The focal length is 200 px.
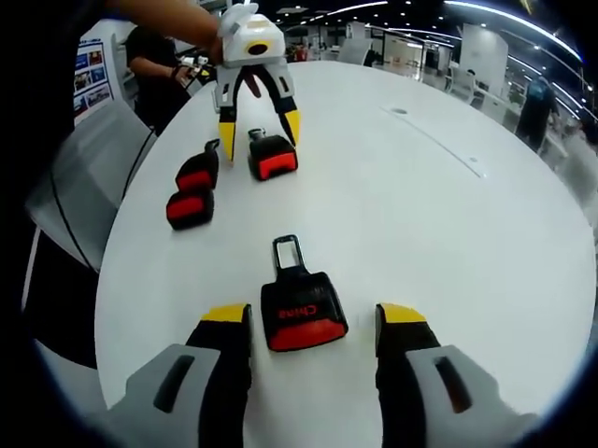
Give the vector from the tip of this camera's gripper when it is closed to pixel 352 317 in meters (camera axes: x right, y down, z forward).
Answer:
(0.032, 0.011, 0.005)

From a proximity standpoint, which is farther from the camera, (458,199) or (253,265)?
(458,199)

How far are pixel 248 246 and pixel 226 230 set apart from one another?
3.5 cm

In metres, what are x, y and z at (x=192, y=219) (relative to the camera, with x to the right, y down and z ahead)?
(-0.119, 0.000, 0.184)

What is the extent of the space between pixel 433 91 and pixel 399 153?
0.787 m

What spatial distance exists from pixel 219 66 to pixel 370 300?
31.0cm

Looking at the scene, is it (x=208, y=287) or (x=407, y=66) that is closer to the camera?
(x=208, y=287)

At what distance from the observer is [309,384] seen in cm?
10.0

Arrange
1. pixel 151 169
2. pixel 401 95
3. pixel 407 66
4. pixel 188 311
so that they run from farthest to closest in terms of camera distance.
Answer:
pixel 407 66 → pixel 401 95 → pixel 151 169 → pixel 188 311

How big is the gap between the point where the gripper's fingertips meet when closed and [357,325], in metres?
0.038

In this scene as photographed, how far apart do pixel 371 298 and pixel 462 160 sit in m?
0.315

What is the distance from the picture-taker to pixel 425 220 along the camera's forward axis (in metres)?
0.183

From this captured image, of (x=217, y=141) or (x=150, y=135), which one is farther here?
(x=150, y=135)

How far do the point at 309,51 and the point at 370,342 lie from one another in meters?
5.081

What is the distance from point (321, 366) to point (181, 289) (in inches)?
5.40

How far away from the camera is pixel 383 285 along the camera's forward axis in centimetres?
14.5

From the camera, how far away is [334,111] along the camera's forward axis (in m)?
0.398

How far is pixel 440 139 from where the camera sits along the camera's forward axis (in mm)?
310

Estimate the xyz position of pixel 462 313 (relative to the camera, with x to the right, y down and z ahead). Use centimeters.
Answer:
(13.6, 8.1, 11.5)

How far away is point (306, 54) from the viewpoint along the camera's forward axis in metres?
3.324

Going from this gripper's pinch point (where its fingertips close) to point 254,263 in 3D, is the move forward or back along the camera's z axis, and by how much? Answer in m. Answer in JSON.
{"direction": "forward", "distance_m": 0.040}

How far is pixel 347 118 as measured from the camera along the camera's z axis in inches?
14.43

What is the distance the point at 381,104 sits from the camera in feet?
1.445

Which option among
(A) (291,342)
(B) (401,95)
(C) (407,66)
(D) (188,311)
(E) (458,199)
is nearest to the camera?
(A) (291,342)

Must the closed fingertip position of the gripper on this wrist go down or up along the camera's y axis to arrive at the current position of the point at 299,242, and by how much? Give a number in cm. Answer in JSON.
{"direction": "up", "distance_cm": 4.2}

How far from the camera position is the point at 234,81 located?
0.649 ft

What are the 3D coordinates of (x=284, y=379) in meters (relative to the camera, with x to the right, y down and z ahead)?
(-0.014, 0.110, 0.103)
